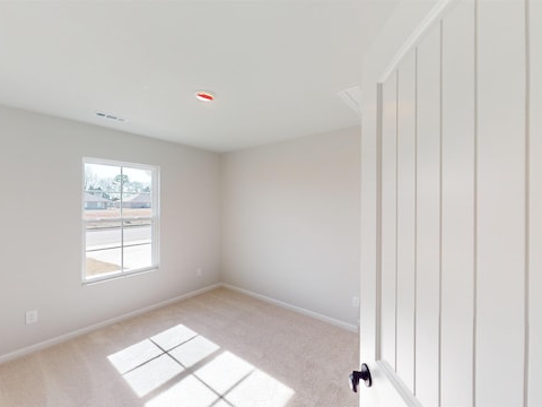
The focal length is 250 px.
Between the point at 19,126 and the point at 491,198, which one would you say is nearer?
the point at 491,198

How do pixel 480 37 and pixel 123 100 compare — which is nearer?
pixel 480 37

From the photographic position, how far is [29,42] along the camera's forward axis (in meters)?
1.37

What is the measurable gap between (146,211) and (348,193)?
2.58m

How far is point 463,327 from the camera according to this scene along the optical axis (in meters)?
0.42

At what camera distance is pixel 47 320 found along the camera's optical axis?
2.41 meters

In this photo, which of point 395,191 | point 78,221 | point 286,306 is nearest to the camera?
point 395,191

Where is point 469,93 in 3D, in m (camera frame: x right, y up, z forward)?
(0.34, 0.19, 0.41)

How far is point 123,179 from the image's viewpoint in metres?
3.07

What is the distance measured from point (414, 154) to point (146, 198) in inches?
132

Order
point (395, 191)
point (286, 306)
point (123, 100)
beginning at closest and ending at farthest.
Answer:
point (395, 191) < point (123, 100) < point (286, 306)

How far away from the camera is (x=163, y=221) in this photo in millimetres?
3330

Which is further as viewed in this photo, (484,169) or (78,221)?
(78,221)

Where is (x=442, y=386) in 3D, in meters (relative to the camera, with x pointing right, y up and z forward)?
(0.33, -0.35, 0.47)

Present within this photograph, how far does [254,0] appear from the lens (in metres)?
1.08

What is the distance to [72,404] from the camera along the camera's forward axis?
1.72 meters

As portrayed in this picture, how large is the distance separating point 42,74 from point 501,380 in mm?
2563

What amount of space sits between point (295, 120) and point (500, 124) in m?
2.31

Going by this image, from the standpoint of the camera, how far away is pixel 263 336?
257cm

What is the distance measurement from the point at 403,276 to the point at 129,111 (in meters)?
2.58

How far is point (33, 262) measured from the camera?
236 cm

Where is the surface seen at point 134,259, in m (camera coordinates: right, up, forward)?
(-1.71, -0.70, 3.14)

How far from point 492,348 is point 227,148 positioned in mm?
3674
